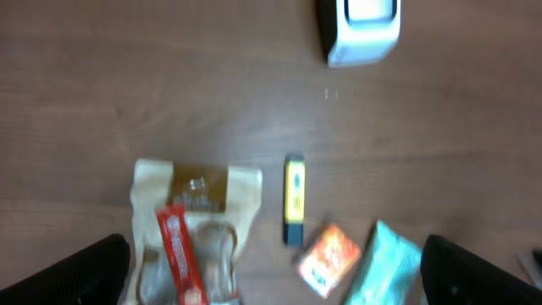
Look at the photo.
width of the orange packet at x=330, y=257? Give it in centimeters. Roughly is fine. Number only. 8
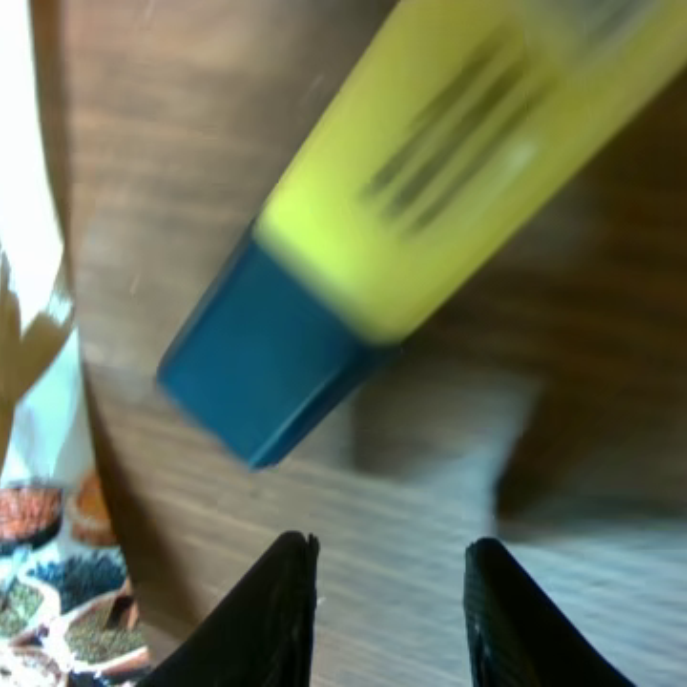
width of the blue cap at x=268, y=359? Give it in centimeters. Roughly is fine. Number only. 2
